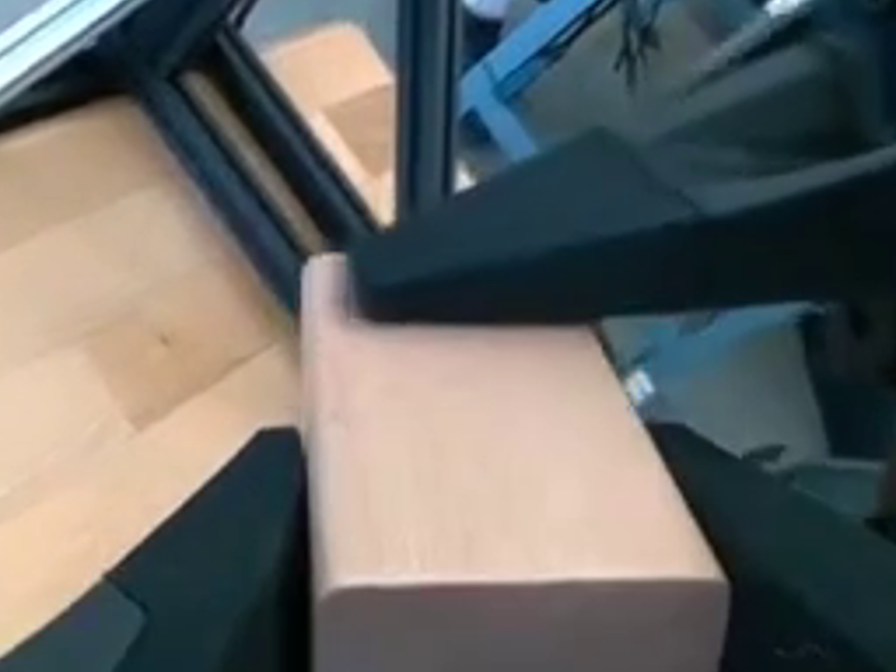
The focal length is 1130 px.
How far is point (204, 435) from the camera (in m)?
0.497
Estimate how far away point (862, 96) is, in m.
0.140
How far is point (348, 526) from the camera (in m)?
0.082
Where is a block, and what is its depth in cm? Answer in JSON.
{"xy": [523, 589], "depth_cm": 7.7}
